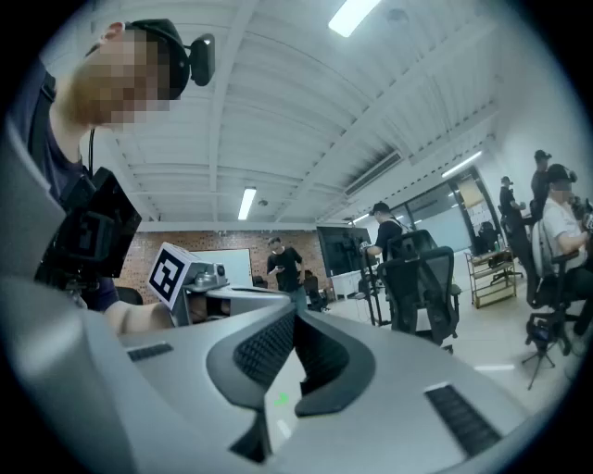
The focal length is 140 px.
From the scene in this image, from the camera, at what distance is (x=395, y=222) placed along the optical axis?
4.414 ft

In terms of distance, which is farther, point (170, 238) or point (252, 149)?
point (170, 238)

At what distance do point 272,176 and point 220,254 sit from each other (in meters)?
1.738

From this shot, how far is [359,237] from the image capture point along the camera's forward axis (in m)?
2.161

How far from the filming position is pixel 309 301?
260.2cm

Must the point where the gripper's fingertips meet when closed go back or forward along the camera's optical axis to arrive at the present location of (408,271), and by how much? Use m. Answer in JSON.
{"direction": "forward", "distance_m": 0.676}

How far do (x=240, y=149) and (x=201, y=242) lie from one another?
2493 mm

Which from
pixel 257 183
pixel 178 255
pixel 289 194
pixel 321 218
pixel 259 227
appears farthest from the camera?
pixel 321 218

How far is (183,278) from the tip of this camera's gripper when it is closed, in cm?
12.5

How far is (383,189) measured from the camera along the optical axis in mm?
3581

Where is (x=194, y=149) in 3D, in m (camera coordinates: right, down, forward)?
(-1.441, -1.224, 1.555)

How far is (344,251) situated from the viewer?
197.8 cm

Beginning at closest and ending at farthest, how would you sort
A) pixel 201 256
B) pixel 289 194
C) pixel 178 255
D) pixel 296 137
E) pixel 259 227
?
1. pixel 178 255
2. pixel 296 137
3. pixel 201 256
4. pixel 289 194
5. pixel 259 227

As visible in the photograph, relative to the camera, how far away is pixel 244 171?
89.01 inches

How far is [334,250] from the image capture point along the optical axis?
190.9 centimetres

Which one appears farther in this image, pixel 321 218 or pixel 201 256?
pixel 321 218

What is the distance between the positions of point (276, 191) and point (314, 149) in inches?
51.07

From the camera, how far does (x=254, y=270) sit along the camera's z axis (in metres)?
3.502

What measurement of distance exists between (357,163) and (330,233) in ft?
5.565

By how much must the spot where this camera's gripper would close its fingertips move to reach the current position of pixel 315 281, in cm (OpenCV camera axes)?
(40.0, 85.5, 251.1)

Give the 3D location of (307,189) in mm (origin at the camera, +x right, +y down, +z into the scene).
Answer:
(249, -957, 2832)

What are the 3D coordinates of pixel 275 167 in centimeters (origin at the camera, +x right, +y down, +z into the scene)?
(-34.8, -121.3, 233.6)

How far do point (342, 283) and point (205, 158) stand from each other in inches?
185.16

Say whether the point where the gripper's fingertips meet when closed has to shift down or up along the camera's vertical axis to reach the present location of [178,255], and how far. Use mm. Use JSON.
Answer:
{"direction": "up", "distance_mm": 27}

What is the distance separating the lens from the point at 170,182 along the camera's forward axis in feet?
6.483

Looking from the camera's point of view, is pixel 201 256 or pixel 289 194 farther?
pixel 289 194

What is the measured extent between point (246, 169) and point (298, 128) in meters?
1.122
